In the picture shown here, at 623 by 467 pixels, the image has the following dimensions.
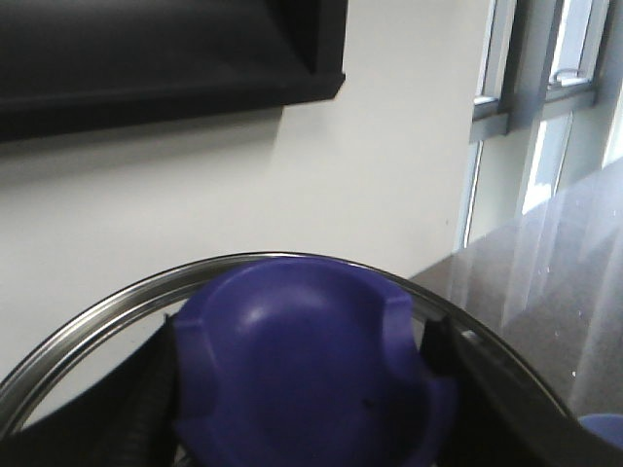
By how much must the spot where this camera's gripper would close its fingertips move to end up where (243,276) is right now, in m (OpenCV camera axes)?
(-0.016, -0.018, 0.002)

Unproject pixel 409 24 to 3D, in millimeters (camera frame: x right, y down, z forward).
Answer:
(115, -224, 570)

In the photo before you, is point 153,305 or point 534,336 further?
point 534,336

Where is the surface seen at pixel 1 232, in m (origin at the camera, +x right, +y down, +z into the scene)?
(-0.213, 0.012, 0.333)

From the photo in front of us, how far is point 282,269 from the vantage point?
12.4 centimetres

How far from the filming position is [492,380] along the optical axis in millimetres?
90

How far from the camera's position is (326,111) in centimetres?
52.1

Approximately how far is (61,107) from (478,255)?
2.323ft

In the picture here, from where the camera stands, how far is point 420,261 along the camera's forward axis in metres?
0.764

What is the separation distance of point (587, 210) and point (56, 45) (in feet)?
3.461

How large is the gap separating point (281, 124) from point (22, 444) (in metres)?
0.437

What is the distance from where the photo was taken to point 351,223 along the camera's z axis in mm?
608

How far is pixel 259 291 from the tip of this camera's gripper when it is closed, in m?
0.019

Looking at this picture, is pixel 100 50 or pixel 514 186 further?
pixel 514 186

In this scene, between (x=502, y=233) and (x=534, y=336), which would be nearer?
(x=534, y=336)

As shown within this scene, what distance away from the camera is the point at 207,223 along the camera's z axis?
1.483 feet

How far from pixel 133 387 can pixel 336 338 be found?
47 millimetres

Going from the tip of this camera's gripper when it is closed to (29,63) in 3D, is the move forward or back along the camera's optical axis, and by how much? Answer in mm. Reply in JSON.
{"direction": "forward", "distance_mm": 162}

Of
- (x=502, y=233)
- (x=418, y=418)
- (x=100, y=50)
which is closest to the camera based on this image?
(x=418, y=418)

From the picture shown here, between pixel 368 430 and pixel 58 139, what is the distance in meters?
0.323

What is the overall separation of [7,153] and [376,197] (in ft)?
1.376

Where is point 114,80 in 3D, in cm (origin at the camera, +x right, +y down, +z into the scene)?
(-12.7, -8.6, 31.0)

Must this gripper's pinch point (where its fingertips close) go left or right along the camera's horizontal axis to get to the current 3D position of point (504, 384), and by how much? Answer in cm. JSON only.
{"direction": "right", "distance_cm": 3.5}

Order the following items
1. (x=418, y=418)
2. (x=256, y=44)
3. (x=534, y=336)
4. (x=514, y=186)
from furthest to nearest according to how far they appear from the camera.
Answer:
(x=514, y=186), (x=534, y=336), (x=256, y=44), (x=418, y=418)

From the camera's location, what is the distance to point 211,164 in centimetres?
43.7

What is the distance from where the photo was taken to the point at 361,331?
11.6 cm

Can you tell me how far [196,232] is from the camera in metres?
0.445
